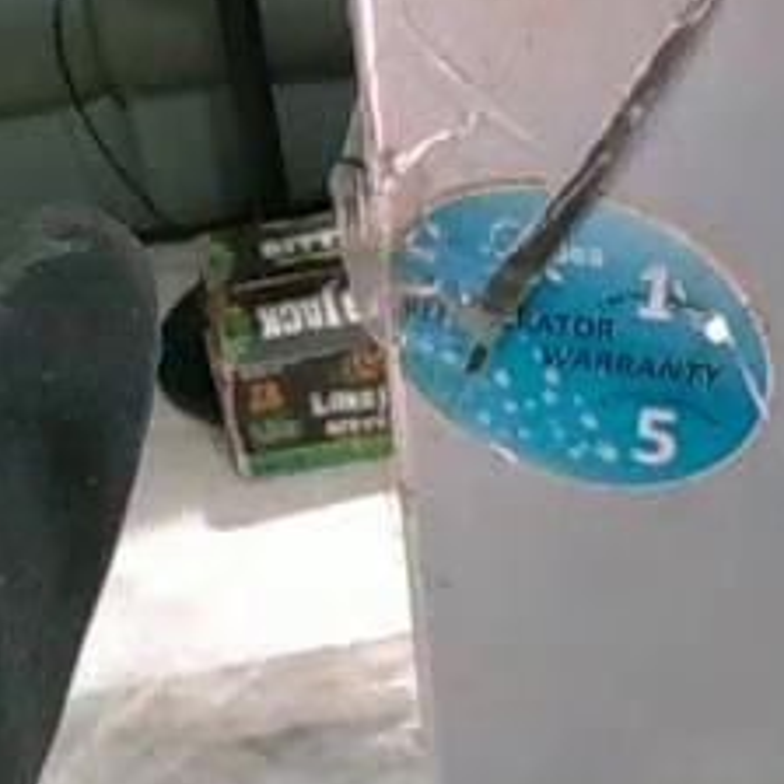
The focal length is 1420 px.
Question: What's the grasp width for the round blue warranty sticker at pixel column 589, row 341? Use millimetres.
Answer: About 74 mm

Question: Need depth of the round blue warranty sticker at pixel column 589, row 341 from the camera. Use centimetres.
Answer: About 28.3 cm

